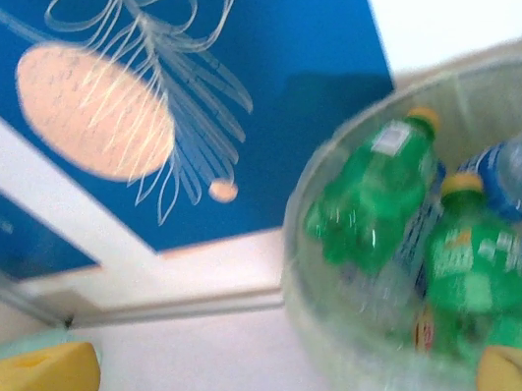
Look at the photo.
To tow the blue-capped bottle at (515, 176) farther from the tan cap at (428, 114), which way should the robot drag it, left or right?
Right.
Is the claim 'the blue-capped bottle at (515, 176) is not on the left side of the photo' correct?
Yes.
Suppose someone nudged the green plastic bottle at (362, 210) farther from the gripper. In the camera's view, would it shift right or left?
Right.
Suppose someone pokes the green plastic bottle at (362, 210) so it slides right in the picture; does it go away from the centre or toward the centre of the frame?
Away from the centre.
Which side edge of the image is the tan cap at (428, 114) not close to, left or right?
Left.
